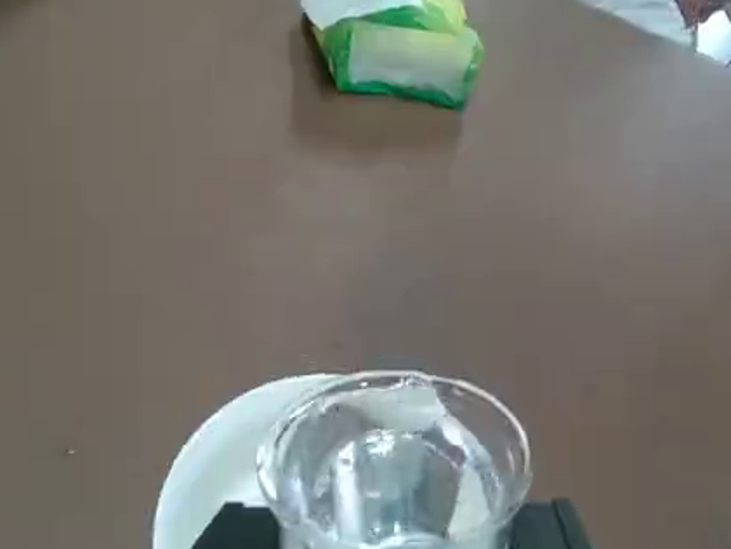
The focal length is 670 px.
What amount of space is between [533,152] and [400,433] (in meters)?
0.379

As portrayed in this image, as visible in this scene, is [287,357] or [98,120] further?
[98,120]

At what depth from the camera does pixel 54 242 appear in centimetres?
34.1

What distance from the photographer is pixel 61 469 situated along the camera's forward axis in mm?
270

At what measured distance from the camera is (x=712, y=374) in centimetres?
37.8

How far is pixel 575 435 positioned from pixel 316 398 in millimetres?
222

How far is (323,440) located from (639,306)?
0.315 meters

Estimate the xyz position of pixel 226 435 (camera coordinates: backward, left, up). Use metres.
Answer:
(-0.246, 0.050, -0.058)

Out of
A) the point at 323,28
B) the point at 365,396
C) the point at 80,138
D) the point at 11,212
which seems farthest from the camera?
the point at 323,28

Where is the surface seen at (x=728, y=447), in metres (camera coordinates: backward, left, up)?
(-0.345, -0.200, -0.095)

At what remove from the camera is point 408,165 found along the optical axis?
44.0 centimetres

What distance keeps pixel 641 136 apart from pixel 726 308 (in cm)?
17.9

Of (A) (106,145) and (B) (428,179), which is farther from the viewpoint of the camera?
(B) (428,179)

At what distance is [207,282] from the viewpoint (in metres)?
0.345

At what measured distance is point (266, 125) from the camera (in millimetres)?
434

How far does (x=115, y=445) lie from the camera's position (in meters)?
0.280

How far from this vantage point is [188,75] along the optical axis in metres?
0.449
